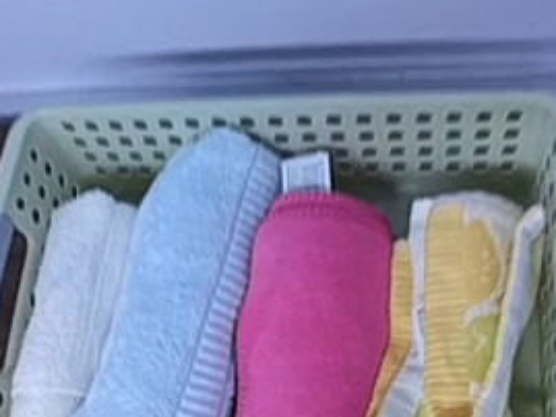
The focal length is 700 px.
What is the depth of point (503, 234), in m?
0.32
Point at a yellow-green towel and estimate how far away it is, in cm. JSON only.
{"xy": [461, 273], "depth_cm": 30.9}
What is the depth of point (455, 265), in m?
0.31
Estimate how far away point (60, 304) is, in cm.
31.7
